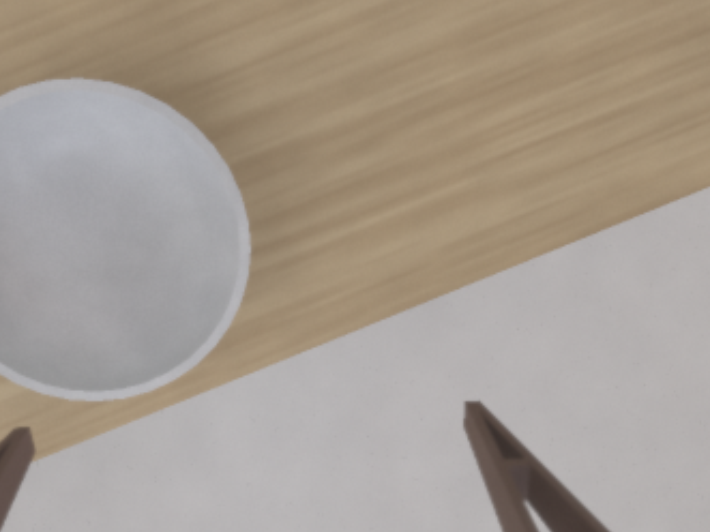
the spot at pixel (342, 211) distance to camera: 9.7 inches
the bowl at pixel (84, 239) distance from viewpoint: 9.0 inches
the spot at pixel (80, 340) range from camera: 9.0 inches
the spot at pixel (387, 367) z distance from camera: 41.5 inches
